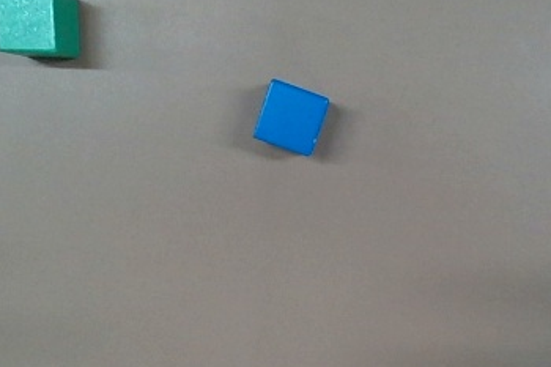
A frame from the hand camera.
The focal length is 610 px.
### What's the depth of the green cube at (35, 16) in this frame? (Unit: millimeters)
The camera is 476 millimeters from the green cube at (35, 16).

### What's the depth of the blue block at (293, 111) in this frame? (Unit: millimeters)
The camera is 493 millimeters from the blue block at (293, 111).

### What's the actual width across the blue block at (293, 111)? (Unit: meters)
Probably around 0.050 meters.

